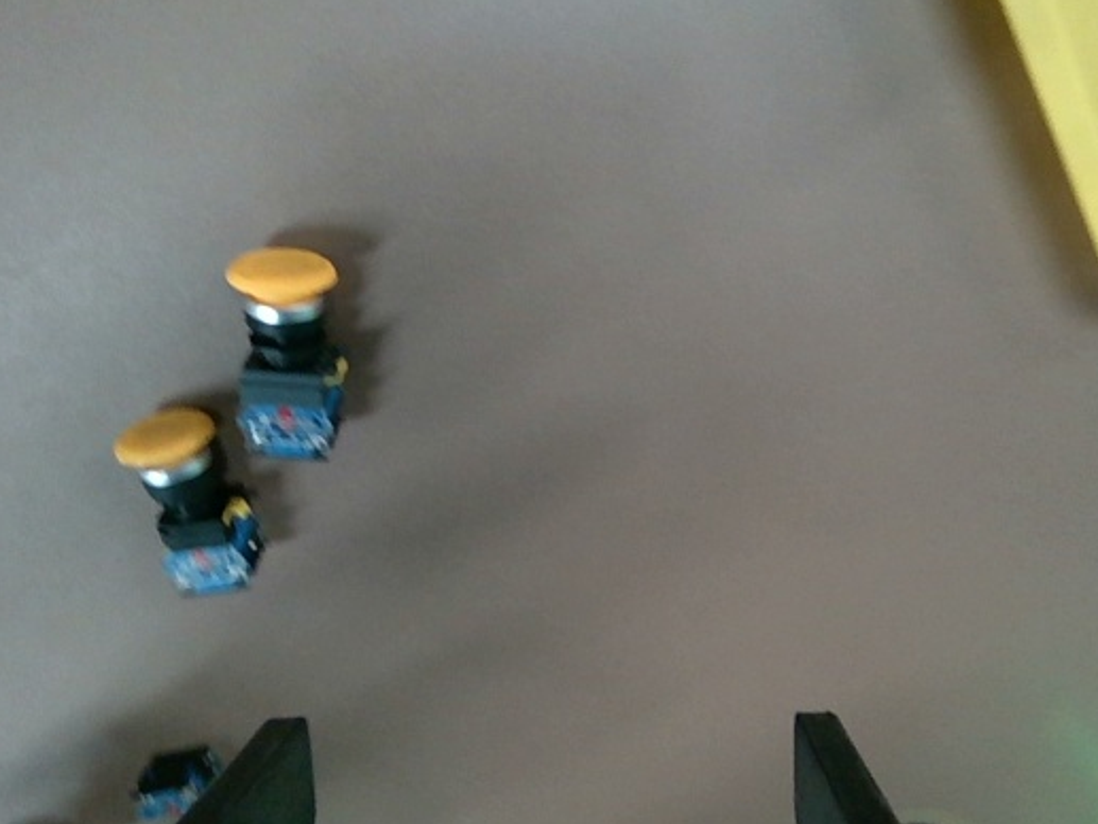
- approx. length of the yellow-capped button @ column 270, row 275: 39 millimetres
